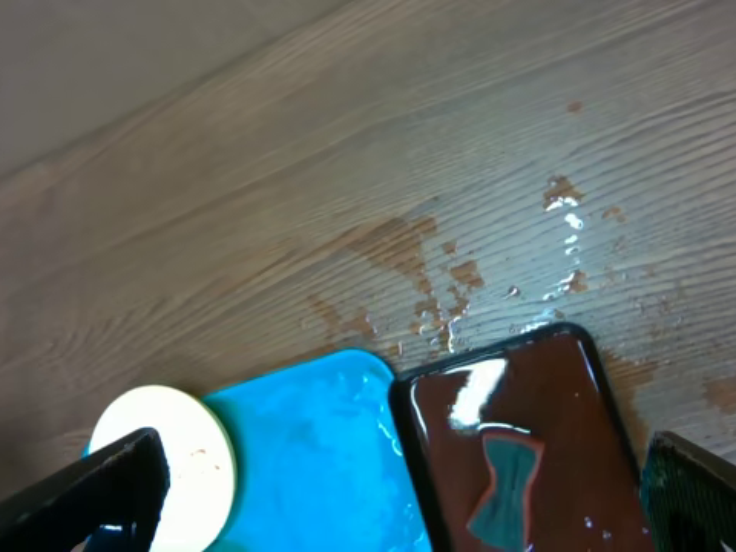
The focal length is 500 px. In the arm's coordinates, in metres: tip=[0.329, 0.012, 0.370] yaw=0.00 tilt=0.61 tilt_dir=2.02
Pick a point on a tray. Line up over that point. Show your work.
Tray: at (322, 445)
Where the gripper would land: (522, 358)
Error right in the picture: about -0.200 m
Error up in the picture: about -0.093 m
Picture right, in the arm's axes = (cos(yaw), sin(yaw)) = (cos(0.00), sin(0.00)) = (1.000, 0.000)
Picture up, in the arm's axes = (-sin(yaw), cos(yaw)) = (0.000, 1.000)
Move = error right * picture right + error up * picture up = -0.200 * (1.000, 0.000) + (-0.093) * (0.000, 1.000) = (-0.200, -0.093) m
Goal = tip + move = (0.329, 0.012) + (-0.200, -0.093) = (0.129, -0.081) m
Distance to move = sqrt((-0.200)^2 + (-0.093)^2) = 0.221 m
Lined up before the move (within 0.02 m)? 0.221 >= 0.02, so no
